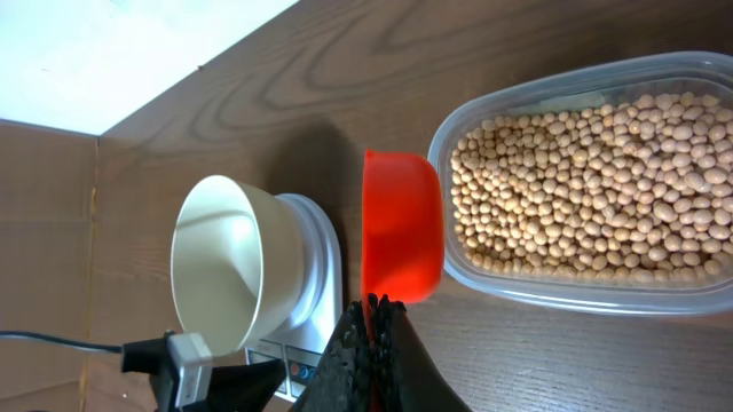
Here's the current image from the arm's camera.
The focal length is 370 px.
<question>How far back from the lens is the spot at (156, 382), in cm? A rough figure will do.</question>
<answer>roughly 29 cm</answer>
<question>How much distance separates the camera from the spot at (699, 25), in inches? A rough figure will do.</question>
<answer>roughly 8 in</answer>
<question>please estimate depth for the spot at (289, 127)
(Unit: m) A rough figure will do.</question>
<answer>roughly 0.45 m</answer>
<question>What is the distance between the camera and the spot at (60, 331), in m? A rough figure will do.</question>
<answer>roughly 0.86 m</answer>
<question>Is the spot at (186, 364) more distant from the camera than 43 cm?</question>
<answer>no</answer>
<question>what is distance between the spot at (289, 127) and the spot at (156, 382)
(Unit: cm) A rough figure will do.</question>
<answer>roughly 29 cm</answer>
